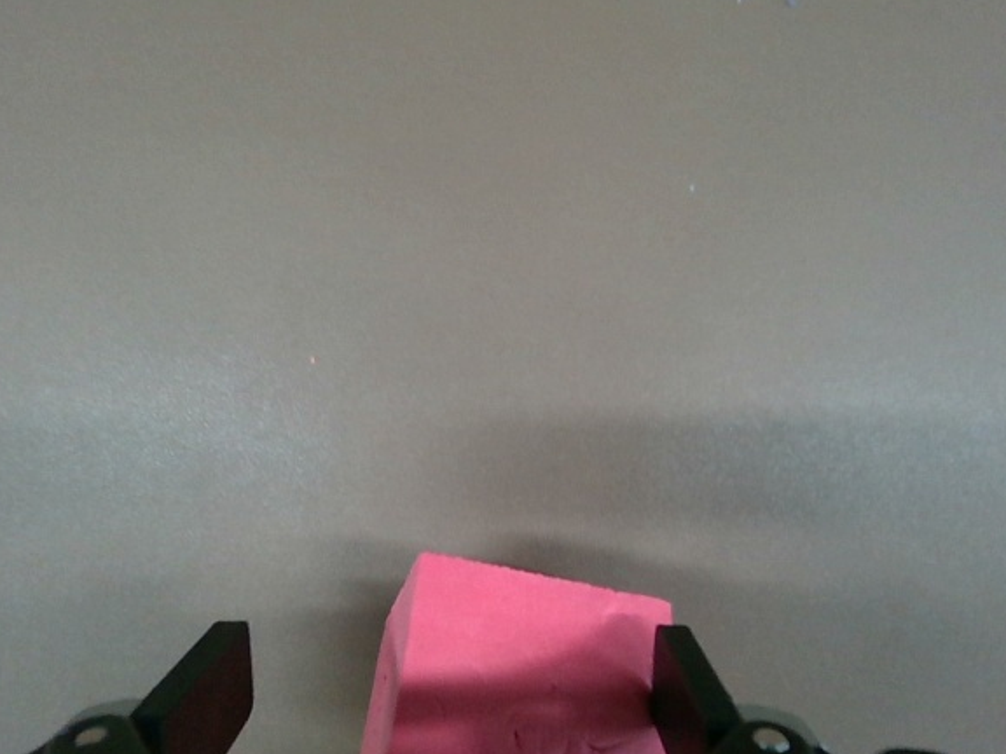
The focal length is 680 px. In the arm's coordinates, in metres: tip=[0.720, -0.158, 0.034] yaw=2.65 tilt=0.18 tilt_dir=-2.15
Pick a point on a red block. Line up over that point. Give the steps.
Red block: at (512, 697)
Going straight down, the gripper lands at: (450, 662)
Gap right in the picture ≈ 0.014 m
Gap up in the picture ≈ -0.001 m
Picture right, in the arm's axes = (cos(yaw), sin(yaw)) = (cos(2.65), sin(2.65)) = (-0.882, 0.472)
Picture up, in the arm's axes = (-sin(yaw), cos(yaw)) = (-0.472, -0.882)
Move = gap right × picture right + gap up × picture up = 0.014 × (-0.882, 0.472) + (-0.001) × (-0.472, -0.882) = (-0.012, 0.007) m
Goal = tip + move = (0.720, -0.158) + (-0.012, 0.007) = (0.708, -0.151) m
Length of the move = √((-0.012)² + 0.007²) = 0.014 m
Lined up already (within 0.02 m)? 0.014 < 0.02, so yes
